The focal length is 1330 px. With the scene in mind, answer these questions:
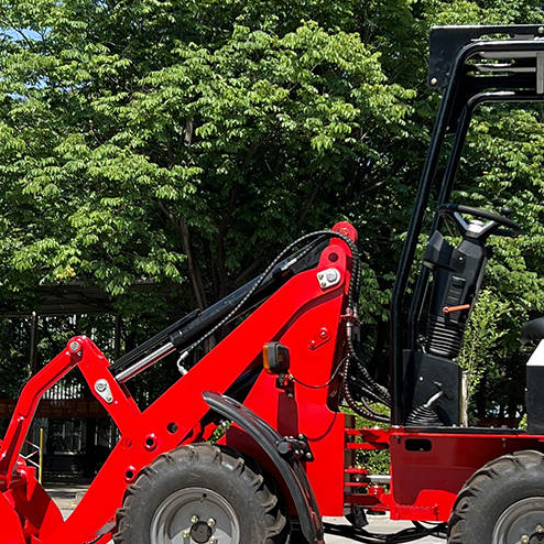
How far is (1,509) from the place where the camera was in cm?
946

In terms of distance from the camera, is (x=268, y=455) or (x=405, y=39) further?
(x=405, y=39)

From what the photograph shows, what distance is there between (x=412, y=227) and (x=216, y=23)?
52.9 feet

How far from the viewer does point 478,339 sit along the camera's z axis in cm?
2299

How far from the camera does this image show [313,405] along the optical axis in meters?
9.24

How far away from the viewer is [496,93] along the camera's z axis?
9542mm

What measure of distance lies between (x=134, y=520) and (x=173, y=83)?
49.3 ft

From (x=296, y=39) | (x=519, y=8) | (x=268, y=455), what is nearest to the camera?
(x=268, y=455)

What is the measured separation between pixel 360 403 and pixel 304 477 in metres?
0.91

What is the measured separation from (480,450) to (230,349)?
1.88 meters

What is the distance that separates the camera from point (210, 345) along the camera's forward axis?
1026cm

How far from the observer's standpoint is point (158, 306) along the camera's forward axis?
2666cm

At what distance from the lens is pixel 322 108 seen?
888 inches

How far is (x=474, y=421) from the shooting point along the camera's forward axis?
983 cm

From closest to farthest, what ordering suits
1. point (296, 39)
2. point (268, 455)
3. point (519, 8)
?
point (268, 455), point (296, 39), point (519, 8)

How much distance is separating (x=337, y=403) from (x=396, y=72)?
1691cm

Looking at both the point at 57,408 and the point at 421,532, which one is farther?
the point at 57,408

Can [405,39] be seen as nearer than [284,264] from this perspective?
No

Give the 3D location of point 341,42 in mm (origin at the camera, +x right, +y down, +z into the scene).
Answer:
(1212, -3977, 22936)

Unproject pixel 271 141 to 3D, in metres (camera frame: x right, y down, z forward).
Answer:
(-0.01, -2.40, 24.40)

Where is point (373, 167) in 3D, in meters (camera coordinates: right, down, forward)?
(2.07, -2.12, 26.91)

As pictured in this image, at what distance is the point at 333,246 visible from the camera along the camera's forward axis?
9.33m

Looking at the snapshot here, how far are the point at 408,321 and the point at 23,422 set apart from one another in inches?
113
